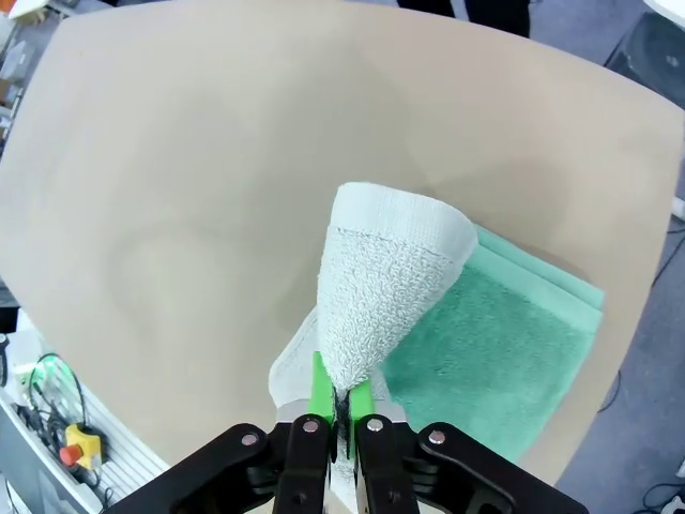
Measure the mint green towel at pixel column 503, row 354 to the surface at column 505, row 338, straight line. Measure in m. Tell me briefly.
roughly 0.013 m
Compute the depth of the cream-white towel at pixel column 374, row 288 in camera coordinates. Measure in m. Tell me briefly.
Approximately 0.128 m.
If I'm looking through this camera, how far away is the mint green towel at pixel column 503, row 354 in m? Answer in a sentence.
It's roughly 0.280 m from the lens.
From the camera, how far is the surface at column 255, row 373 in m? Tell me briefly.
Roughly 0.379 m from the viewpoint.
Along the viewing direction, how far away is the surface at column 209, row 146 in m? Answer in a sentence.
The camera is 0.414 m from the surface at column 209, row 146.
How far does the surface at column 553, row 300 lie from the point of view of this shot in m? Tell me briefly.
Depth: 0.269 m.
